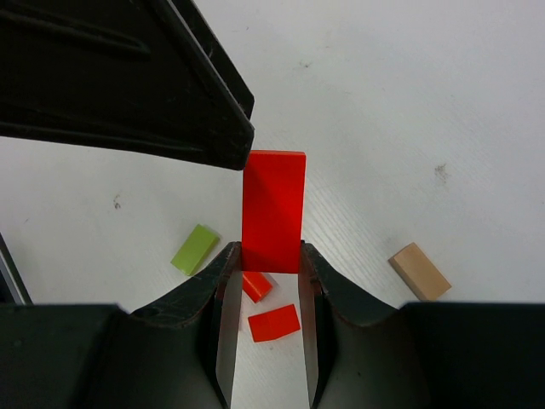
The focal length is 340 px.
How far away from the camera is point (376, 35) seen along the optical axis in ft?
1.283

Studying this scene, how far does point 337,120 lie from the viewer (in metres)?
0.371

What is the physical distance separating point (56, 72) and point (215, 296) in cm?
6.4

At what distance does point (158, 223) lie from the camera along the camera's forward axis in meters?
0.371

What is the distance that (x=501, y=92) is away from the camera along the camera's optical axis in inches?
13.89

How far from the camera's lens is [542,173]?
1.072ft

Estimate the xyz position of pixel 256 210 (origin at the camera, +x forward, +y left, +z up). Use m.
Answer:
(0.134, 0.005, -0.003)

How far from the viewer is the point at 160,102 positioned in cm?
8.1

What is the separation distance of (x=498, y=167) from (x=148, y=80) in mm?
364

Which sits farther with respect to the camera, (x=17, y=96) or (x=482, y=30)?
(x=482, y=30)

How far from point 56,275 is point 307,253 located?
36.0cm

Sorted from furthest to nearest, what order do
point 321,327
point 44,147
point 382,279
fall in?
1. point 44,147
2. point 382,279
3. point 321,327

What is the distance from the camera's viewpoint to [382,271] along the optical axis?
326 millimetres

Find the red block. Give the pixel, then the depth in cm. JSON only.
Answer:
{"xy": [272, 209], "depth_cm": 13.3}

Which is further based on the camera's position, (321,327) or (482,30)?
(482,30)

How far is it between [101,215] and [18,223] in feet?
0.358

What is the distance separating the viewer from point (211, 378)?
0.073m

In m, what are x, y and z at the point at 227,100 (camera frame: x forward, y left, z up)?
(0.085, 0.011, 0.026)
